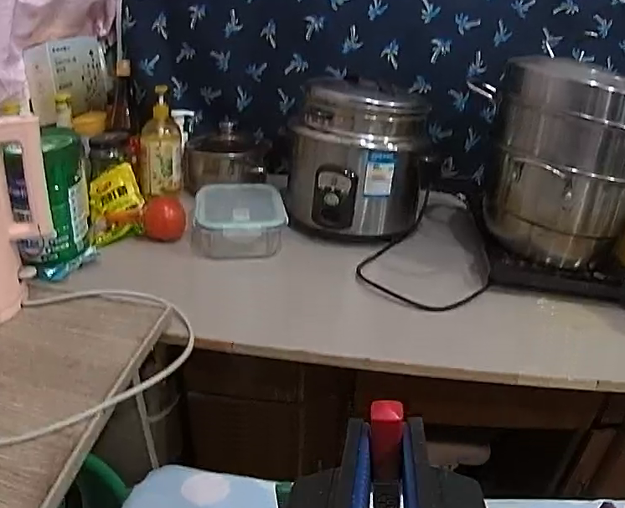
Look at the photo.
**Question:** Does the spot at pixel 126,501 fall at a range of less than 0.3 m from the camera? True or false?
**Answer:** false

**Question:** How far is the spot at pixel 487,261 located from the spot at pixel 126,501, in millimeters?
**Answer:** 640 mm

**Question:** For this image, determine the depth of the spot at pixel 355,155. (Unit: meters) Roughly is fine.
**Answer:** 0.83 m

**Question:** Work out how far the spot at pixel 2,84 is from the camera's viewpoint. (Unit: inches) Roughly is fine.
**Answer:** 30 in

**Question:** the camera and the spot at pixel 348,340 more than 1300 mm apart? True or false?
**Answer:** false

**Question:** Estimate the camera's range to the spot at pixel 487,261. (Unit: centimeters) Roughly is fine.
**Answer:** 81 cm

